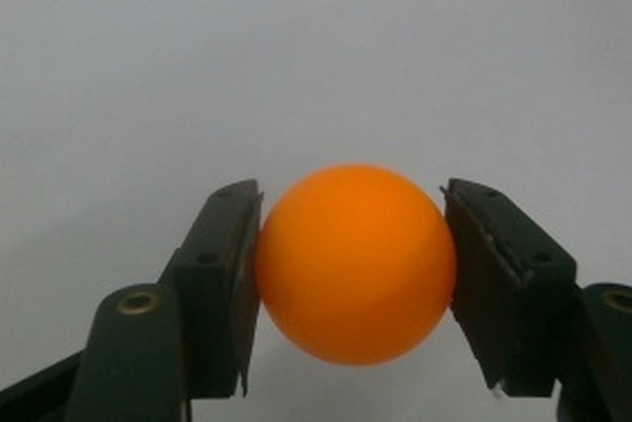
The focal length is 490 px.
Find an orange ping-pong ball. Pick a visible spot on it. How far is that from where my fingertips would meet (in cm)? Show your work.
Where the fingertips would meet: pixel (347, 221), depth ≈ 11.4 cm
Orange ping-pong ball: pixel (356, 264), depth ≈ 8.1 cm
Ahead = object depth − fingertip depth = 8.1 − 11.4 = -3.3 cm
Right of the fingertips ≈ -0.1 cm
Down from the fingertips ≈ 0.5 cm
Distance = √(ahead² + right² + down²) = √((-3.3)² + (-0.1)² + 0.5²) = 3.3 cm
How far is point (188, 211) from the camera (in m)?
0.180
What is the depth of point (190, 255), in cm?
7.5
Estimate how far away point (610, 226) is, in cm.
20.5
